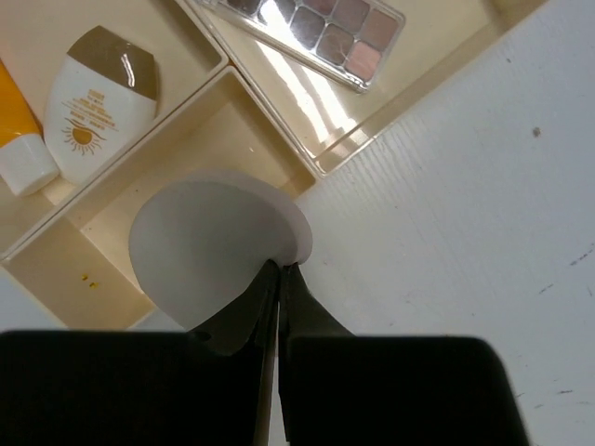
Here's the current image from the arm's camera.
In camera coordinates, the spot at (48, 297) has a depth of 205 millimetres.
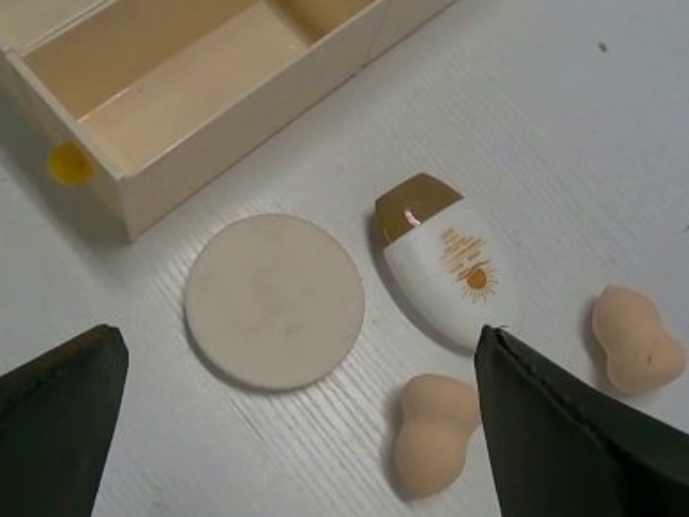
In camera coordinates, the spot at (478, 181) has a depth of 402 millimetres.
